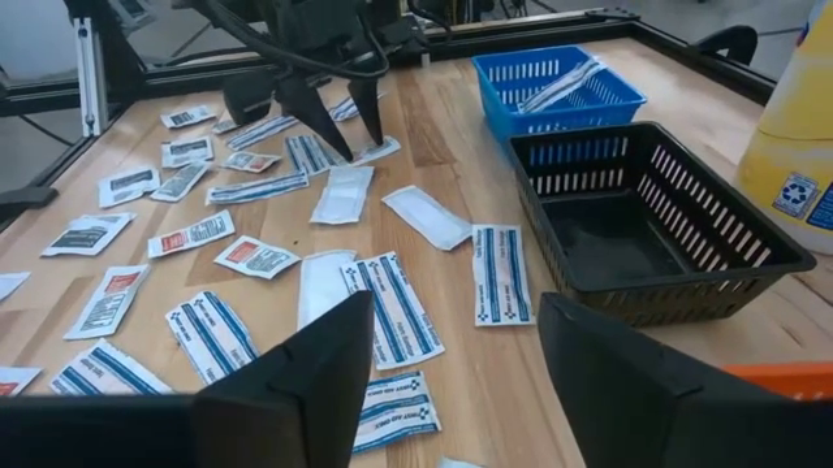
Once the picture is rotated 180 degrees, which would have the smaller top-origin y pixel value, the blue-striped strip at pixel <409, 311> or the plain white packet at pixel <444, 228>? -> the blue-striped strip
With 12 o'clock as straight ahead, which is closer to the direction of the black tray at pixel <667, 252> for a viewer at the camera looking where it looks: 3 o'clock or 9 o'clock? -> 3 o'clock
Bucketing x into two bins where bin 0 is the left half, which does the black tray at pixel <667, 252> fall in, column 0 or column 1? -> column 1
